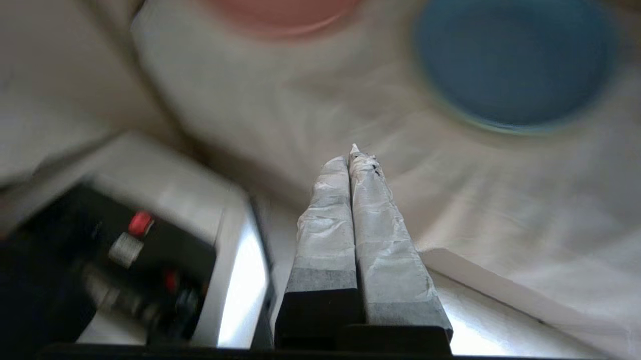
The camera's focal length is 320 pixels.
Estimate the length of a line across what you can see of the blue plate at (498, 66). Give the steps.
Real size ≈ 17.3 cm
Opposite edges: (422, 66), (612, 66)
Size in pixels = 612 − 422 = 190 px
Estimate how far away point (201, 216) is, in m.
0.515
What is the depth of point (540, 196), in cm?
31.4
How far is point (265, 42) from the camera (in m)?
0.339
